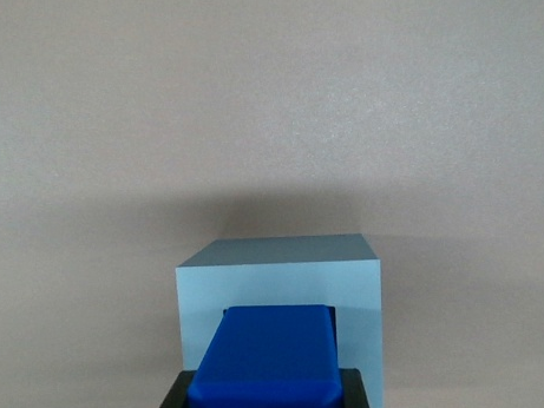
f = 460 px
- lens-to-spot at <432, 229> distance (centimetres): 26.6
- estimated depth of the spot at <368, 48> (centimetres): 26.1
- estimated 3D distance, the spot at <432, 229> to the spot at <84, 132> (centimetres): 21.6
